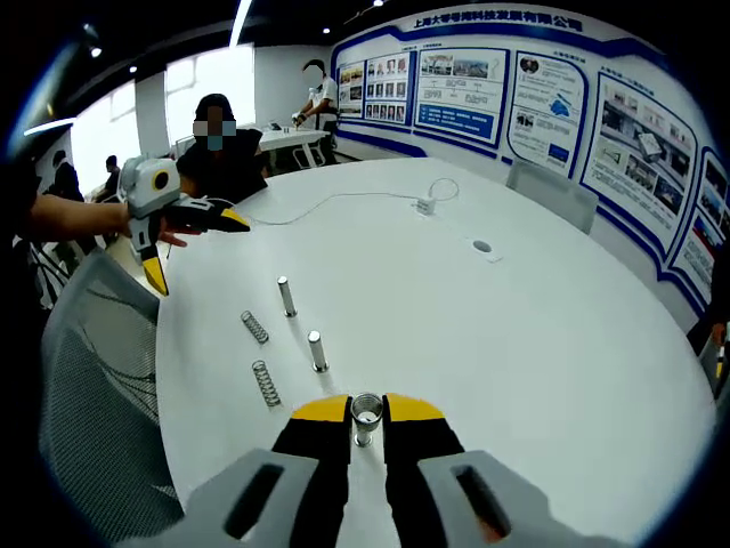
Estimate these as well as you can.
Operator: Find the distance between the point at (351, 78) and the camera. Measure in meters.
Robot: 2.986m
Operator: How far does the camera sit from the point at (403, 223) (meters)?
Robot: 0.505m
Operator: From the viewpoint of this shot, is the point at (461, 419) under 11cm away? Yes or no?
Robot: no
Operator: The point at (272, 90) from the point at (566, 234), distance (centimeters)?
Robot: 480.4cm
